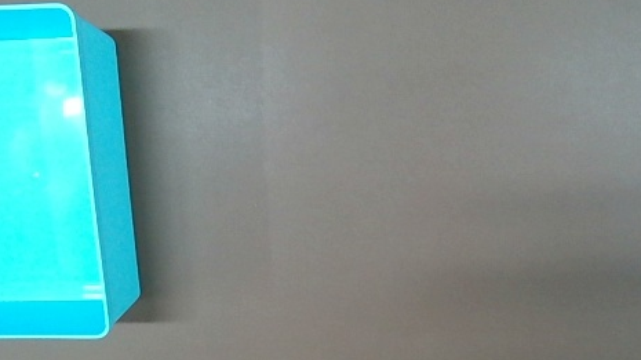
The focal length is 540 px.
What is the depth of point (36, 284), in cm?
63.7
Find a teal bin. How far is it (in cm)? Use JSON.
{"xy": [21, 250], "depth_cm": 63.0}
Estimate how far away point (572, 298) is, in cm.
61.7
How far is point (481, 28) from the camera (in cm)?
56.5
